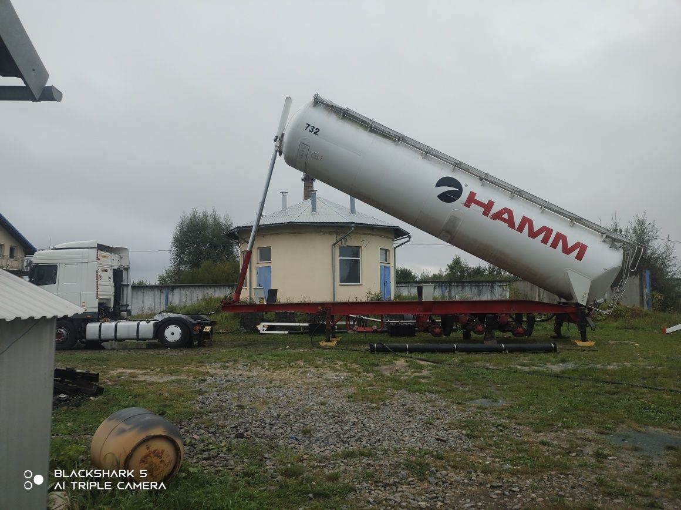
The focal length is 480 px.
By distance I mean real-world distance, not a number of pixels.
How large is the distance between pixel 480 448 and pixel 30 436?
422cm

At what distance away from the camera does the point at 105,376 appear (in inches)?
371

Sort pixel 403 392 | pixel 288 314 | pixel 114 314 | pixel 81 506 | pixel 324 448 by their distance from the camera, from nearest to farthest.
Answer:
pixel 81 506 → pixel 324 448 → pixel 403 392 → pixel 114 314 → pixel 288 314

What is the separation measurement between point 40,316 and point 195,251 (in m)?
45.9

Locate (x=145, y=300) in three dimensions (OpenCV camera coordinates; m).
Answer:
(-11.34, 2.64, 27.94)

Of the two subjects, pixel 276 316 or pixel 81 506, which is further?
pixel 276 316

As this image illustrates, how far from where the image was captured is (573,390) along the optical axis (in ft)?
25.9

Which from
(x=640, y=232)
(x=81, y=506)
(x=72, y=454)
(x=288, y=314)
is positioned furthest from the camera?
(x=640, y=232)

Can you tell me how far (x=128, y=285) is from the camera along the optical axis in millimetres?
16141

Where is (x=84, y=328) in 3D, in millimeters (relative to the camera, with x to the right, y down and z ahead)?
(-7745, 2232, 14570)

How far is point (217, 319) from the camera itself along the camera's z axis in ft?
68.8

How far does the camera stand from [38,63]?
162 inches

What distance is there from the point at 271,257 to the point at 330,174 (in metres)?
8.40

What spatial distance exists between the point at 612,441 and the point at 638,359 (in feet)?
21.8

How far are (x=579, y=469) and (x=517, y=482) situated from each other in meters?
0.77

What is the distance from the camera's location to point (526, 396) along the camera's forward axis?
7500 millimetres

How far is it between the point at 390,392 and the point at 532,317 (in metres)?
7.40

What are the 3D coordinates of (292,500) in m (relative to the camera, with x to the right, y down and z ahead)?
(-0.41, 2.07, 4.05)

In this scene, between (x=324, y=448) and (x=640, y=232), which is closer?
(x=324, y=448)

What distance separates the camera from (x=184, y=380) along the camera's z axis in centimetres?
895

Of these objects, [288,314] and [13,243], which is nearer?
[288,314]

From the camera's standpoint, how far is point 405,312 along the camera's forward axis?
13625 millimetres

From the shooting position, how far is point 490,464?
477cm
